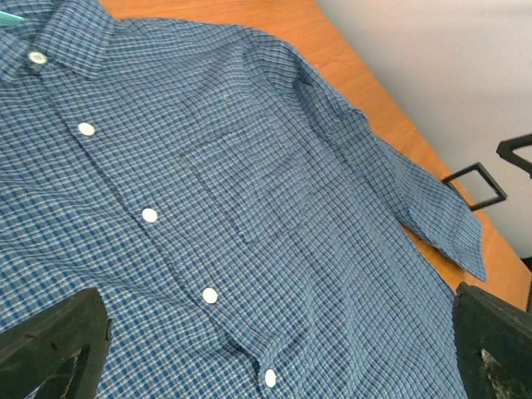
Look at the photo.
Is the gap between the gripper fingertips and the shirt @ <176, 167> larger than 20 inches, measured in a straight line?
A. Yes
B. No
B. No
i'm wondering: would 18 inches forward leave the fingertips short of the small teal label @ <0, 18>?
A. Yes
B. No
B. No
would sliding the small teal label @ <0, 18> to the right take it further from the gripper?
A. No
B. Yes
A. No
